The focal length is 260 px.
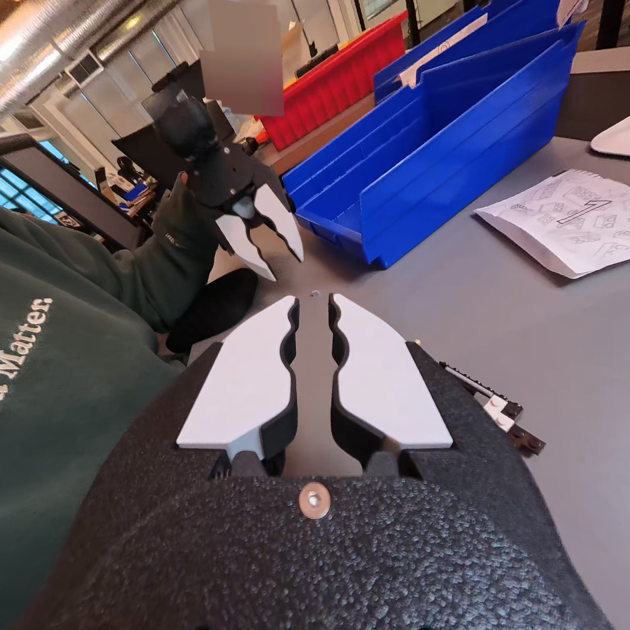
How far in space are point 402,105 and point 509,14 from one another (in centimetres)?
22.8

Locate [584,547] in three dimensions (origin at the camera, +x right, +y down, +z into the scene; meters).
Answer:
(0.124, 0.107, 0.122)

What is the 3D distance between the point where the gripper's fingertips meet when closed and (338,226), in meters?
0.208

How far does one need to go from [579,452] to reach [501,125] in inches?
11.85

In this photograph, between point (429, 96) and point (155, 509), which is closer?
point (155, 509)

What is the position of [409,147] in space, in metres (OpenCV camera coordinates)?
(0.160, -0.285, 0.449)

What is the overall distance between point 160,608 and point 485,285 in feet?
0.894

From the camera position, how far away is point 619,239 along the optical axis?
7.71 inches

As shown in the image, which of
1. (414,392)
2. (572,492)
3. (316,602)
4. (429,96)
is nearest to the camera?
(316,602)

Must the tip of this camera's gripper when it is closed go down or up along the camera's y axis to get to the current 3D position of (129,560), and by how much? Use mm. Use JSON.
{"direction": "down", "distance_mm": 48}

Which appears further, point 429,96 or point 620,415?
point 429,96

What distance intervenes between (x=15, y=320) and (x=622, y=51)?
2.628ft

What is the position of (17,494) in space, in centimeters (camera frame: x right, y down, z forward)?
(-18.2, 11.0, 16.2)

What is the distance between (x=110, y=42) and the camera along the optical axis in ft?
14.701

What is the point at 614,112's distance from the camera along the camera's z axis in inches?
11.97

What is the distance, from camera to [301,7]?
4817mm

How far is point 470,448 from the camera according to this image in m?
0.062

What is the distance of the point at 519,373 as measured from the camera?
0.588 ft

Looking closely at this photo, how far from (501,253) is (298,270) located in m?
0.254

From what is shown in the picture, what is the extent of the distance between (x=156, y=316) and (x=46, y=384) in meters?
0.253

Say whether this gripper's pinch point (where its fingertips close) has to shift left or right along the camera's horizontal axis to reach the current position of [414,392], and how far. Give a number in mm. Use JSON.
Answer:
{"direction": "right", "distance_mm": 29}

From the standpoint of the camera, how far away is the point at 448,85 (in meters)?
0.386

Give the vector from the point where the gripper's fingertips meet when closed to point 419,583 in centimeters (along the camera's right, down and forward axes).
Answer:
(1.6, 4.9, -10.4)

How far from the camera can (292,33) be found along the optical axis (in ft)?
3.443

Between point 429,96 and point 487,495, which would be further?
point 429,96

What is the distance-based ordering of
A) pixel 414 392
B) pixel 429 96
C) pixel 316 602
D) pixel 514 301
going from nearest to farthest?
pixel 316 602, pixel 414 392, pixel 514 301, pixel 429 96

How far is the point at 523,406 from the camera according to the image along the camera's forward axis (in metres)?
0.166
